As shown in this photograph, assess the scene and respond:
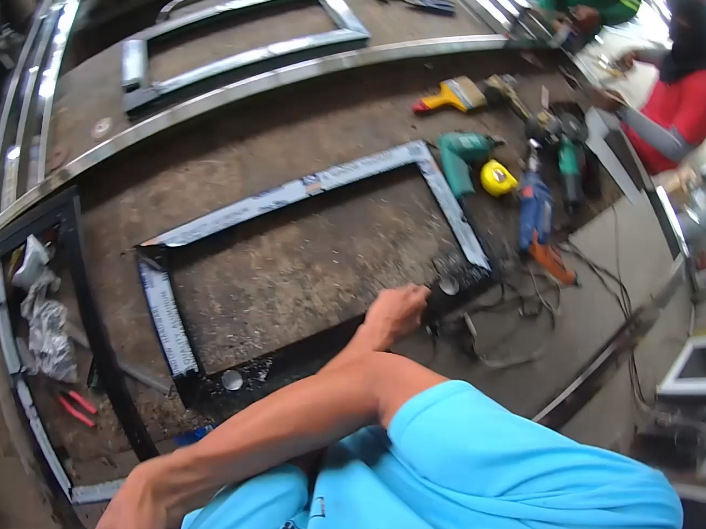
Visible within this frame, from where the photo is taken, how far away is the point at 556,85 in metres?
0.87

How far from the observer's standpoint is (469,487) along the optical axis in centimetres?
17.7

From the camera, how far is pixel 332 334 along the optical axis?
61.4 cm

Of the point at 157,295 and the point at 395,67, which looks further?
the point at 395,67

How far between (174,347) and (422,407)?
0.49 metres

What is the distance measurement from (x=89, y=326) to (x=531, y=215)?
3.255 ft

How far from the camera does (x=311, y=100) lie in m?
0.71

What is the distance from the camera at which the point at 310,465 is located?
0.945 feet

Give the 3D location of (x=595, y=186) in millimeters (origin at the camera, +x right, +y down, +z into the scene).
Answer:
(727, -225, 782)

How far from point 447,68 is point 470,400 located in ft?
2.92

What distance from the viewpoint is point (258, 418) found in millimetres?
241

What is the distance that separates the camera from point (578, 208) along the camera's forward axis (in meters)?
0.74

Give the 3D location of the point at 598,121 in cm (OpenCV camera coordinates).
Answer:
(88.0, -50.0, 86.9)

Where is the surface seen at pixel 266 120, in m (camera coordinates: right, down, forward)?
(-0.198, -0.326, 0.691)

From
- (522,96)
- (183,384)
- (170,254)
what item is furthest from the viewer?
(522,96)

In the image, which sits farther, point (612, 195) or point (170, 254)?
point (612, 195)

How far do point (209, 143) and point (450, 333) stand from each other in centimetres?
123.6

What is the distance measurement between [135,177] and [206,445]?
64.6cm

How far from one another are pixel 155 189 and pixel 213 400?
46.1cm

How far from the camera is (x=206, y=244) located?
2.025 ft

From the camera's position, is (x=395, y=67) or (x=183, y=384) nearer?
(x=183, y=384)

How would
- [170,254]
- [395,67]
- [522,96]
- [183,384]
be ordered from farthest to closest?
[522,96] > [395,67] > [170,254] > [183,384]

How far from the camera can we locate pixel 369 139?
2.362 ft
